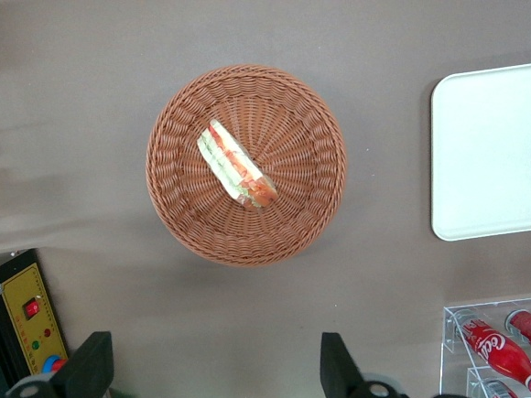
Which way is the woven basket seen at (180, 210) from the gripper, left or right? left
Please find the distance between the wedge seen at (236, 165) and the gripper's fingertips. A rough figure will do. 32 cm
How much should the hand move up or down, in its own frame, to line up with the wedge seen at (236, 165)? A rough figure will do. 8 cm up
